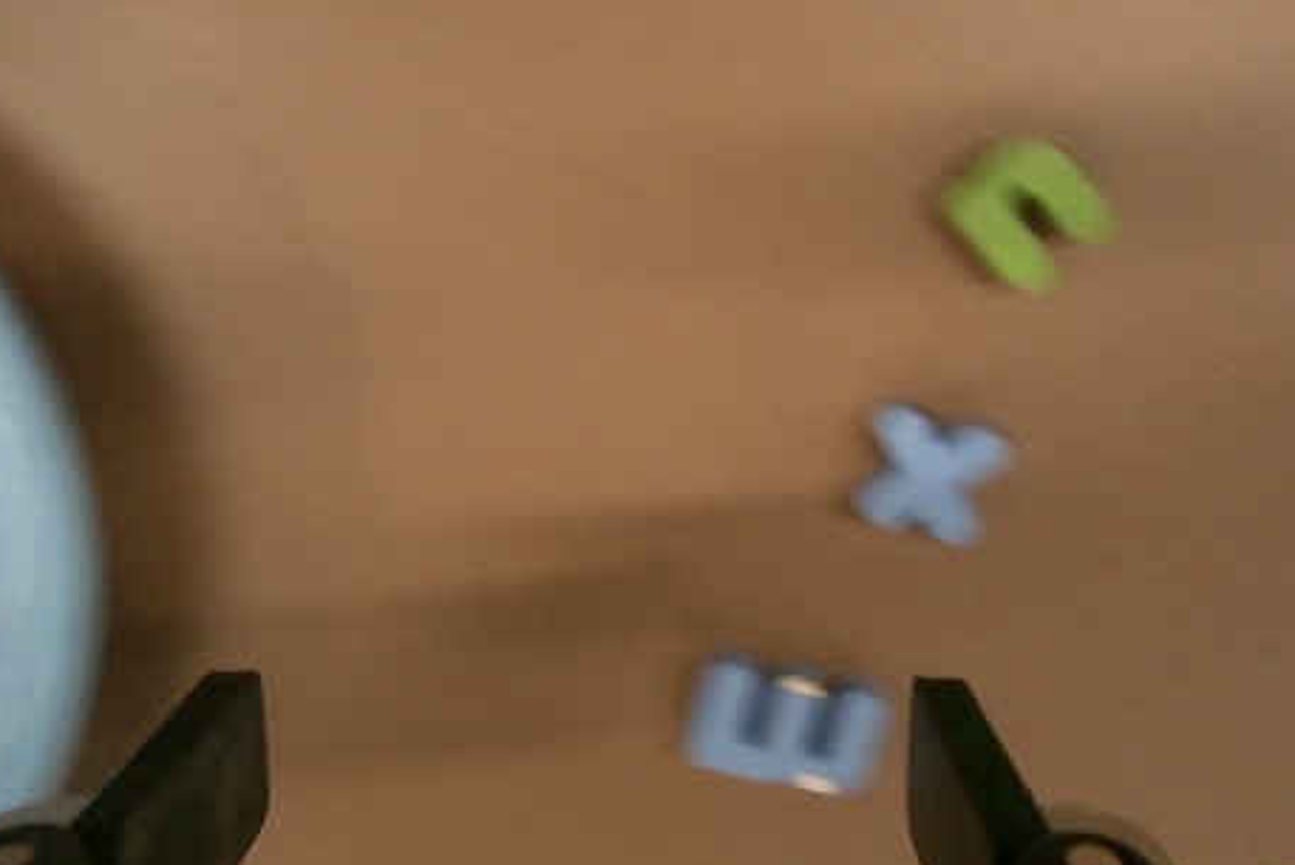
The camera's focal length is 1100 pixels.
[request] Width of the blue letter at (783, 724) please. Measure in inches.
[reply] Approx. 0.9 in
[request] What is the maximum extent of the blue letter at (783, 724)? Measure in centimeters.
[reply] Approx. 4.3 cm
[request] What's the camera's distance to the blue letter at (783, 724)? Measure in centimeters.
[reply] Approx. 22.5 cm
